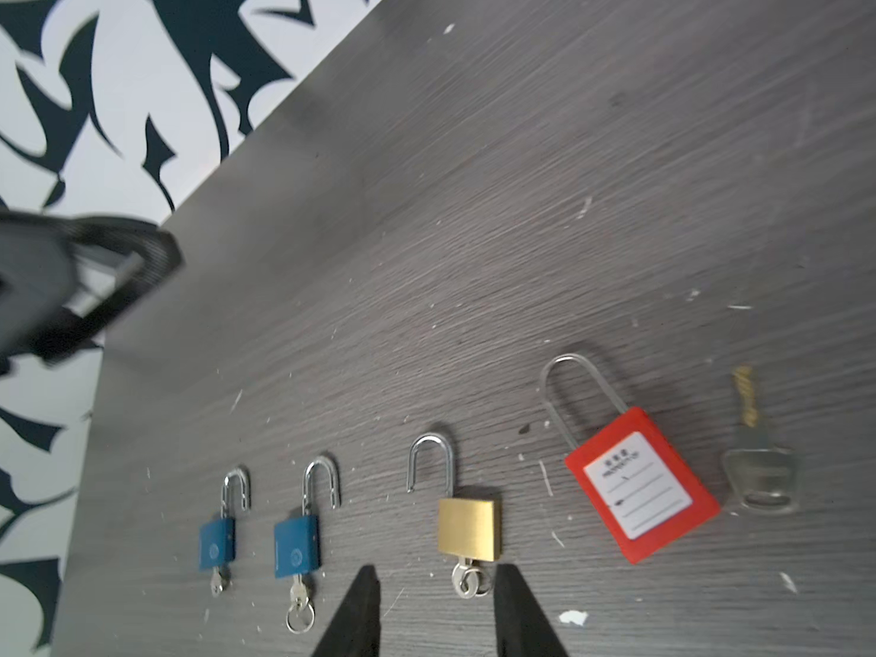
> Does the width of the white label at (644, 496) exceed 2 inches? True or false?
false
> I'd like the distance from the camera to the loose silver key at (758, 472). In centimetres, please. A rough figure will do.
Roughly 15 centimetres from the viewpoint.
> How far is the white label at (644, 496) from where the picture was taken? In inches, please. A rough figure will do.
I'd say 6 inches.
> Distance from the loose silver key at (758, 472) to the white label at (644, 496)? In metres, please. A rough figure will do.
Close to 0.04 metres.
